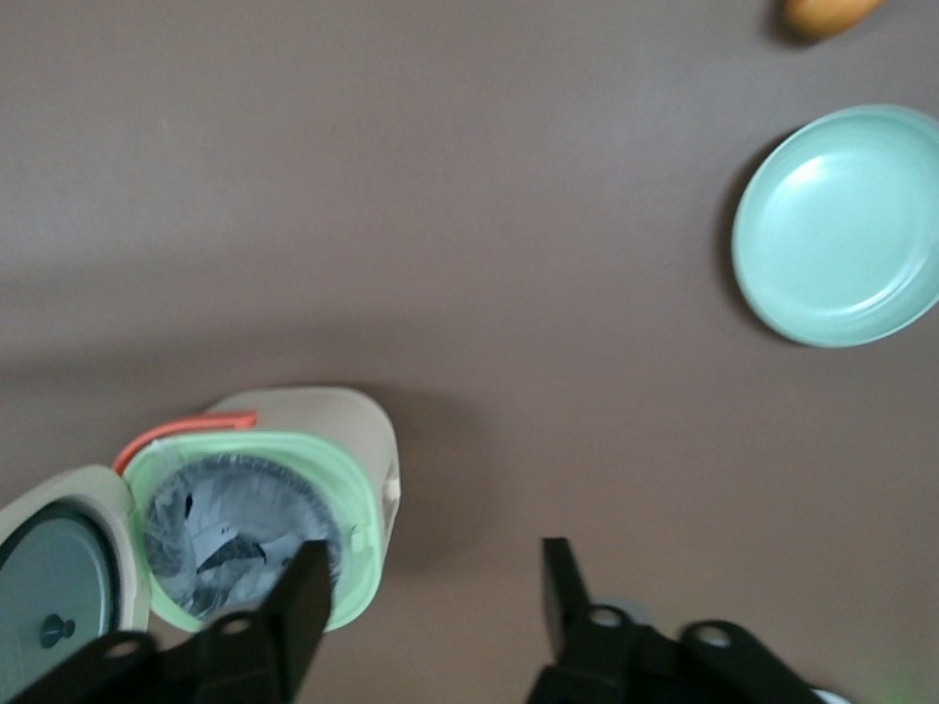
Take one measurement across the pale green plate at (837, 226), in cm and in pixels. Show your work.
Real size ≈ 19.7 cm
Edges: (835, 113), (835, 345)
Size in the image = 345 − 113 = 232 px
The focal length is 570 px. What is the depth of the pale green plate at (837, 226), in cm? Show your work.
Distance from the camera = focal length × real size / size in the image = 570 × 19.7 / 232 = 48.4 cm
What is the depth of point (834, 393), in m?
0.53
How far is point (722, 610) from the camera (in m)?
0.58
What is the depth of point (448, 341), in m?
0.53
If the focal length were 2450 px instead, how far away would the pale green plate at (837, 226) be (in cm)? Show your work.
Distance from the camera = focal length × real size / size in the image = 2450 × 19.7 / 232 = 208.0 cm
